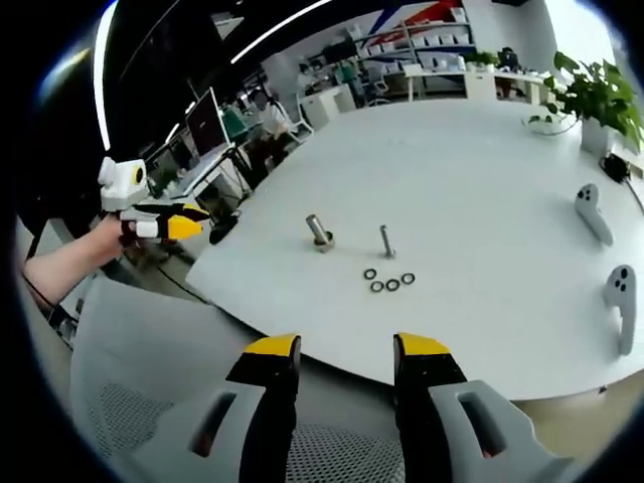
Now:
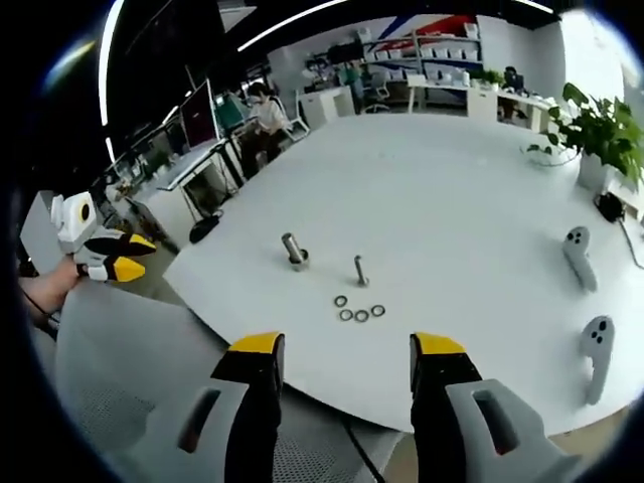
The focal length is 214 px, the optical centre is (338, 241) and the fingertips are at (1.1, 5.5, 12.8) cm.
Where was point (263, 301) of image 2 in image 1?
[291, 286]
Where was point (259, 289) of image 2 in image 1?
[286, 275]
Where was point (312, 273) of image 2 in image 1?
[338, 252]
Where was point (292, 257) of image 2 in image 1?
[317, 239]
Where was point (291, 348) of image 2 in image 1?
[323, 327]
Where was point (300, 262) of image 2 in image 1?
[325, 243]
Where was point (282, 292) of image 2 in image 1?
[309, 274]
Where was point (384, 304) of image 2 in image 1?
[414, 272]
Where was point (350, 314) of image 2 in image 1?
[381, 285]
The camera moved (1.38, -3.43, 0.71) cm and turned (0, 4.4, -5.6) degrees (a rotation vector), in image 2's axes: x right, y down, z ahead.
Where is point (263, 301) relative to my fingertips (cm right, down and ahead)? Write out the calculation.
Same point in image 1: (291, 286)
Lens distortion: too large to triangulate
Estimated depth ≈ 32.2 cm
Right of the camera ≈ -12.3 cm
Down from the camera ≈ 9.7 cm
Offset = (right, down, depth) - fingertips = (-12.3, 9.7, 32.2) - (1.1, 5.5, 12.8) = (-13.4, 4.2, 19.4) cm
Would closing now pinch that exact spot? no
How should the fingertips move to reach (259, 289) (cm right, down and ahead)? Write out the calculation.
Same point in image 1: (286, 275)
Lens distortion: too large to triangulate
Estimated depth ≈ 34.2 cm
Right of the camera ≈ -13.7 cm
Down from the camera ≈ 8.1 cm
Offset = (right, down, depth) - fingertips = (-13.7, 8.1, 34.2) - (1.1, 5.5, 12.8) = (-14.8, 2.6, 21.4) cm
Would closing now pinch that exact spot? no
